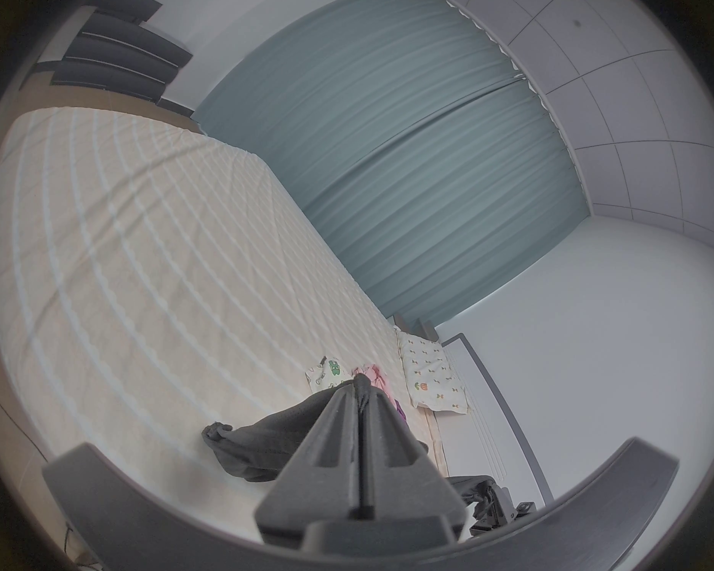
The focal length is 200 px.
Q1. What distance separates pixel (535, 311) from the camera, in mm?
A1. 1174 mm

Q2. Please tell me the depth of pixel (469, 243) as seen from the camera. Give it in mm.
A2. 1573 mm

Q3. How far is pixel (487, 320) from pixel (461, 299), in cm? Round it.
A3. 36 cm

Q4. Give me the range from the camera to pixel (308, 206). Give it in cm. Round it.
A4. 158 cm

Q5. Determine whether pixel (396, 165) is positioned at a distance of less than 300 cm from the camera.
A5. yes

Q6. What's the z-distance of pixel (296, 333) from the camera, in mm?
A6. 558 mm

